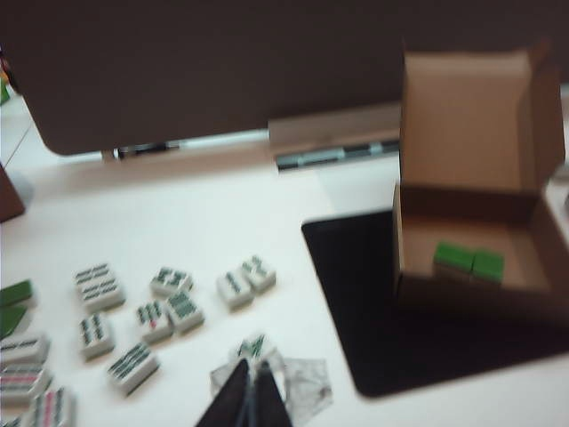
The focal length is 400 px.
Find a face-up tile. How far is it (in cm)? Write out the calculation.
Pixel: (184, 309)
Opposite edges: (178, 293), (191, 328)
Apparent span = √((191 - 178)² + (328 - 293)²) = 37 px
Real span ≈ 4.7 cm
Distance = focal length · real span / apparent span = 400 · 4.7 / 37 = 50.8 cm
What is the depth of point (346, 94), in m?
0.834
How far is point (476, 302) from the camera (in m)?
0.462
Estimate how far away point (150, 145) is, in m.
0.829
